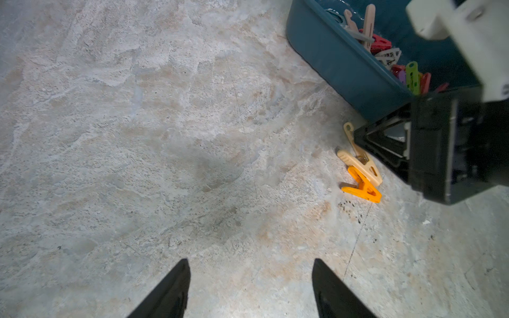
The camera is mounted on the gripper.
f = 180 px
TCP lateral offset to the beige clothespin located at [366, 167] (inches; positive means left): -5
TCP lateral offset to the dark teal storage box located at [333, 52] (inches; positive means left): -4
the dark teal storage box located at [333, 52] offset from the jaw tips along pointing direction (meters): 0.17
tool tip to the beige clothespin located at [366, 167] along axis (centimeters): 12
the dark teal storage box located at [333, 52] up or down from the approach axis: up
